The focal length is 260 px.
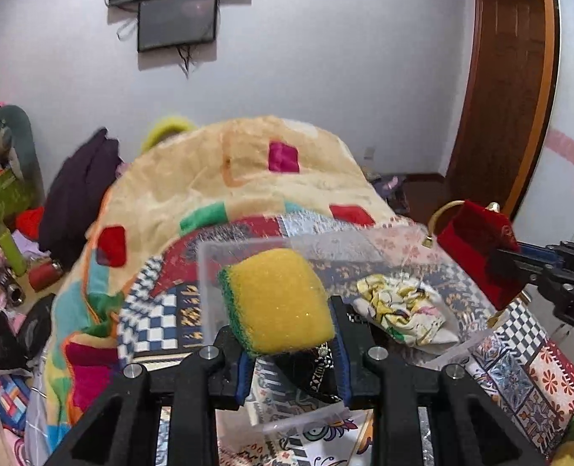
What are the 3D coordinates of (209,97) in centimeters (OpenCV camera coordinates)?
(-42.3, -73.4, 122.0)

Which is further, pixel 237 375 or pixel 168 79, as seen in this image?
pixel 168 79

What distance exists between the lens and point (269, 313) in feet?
0.27

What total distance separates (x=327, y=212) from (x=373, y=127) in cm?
137.3

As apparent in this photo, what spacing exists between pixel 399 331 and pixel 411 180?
2168 mm

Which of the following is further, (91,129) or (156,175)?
(91,129)

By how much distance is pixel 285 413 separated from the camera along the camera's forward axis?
0.558 feet

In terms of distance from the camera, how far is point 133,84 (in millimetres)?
1022

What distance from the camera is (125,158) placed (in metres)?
1.24

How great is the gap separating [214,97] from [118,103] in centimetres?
54.4

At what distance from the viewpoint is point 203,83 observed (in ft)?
3.81

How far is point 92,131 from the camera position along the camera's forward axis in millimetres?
1063

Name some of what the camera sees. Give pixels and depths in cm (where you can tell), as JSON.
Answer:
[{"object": "clear bin", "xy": [244, 249]}, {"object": "yellow sponge", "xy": [276, 299], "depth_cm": 8.4}]

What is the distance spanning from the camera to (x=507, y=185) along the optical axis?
1.35 metres

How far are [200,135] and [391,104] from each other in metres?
1.48

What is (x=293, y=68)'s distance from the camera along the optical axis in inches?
49.32

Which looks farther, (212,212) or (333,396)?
(212,212)

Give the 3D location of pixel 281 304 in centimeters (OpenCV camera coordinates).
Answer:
(-0.2, 2.4, 8.4)
